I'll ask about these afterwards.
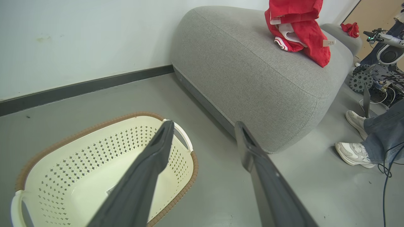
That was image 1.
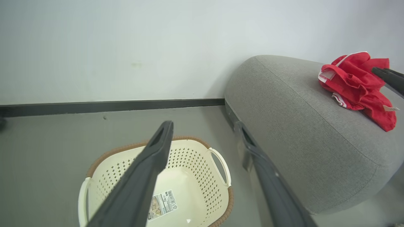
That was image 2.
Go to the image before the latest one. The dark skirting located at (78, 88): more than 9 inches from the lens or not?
yes

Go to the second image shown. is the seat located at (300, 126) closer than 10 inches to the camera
no

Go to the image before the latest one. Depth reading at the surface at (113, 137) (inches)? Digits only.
15.0

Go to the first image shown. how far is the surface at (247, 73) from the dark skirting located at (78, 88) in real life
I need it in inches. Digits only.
21.9

